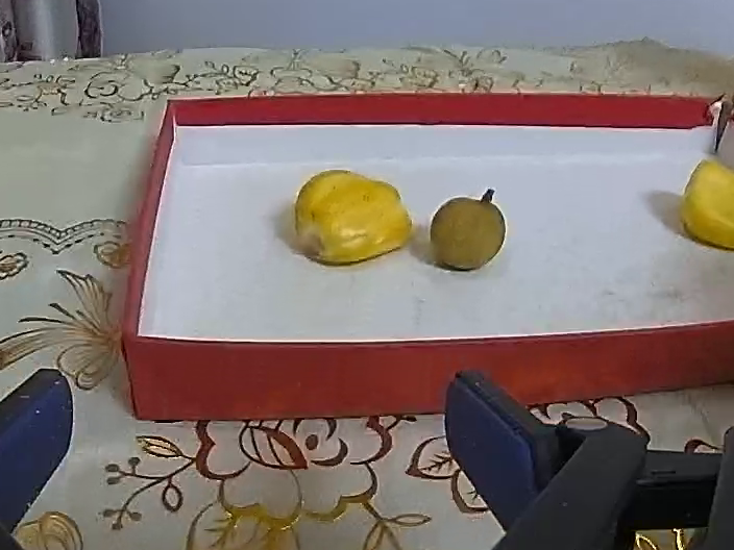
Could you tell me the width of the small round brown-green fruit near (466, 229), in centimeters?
3.0cm
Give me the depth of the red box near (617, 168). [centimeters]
It's about 38.1cm away.
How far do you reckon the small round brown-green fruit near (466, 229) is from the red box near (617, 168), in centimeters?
Close to 14.0cm.
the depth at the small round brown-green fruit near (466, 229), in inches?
The camera is 11.7in from the small round brown-green fruit near (466, 229).
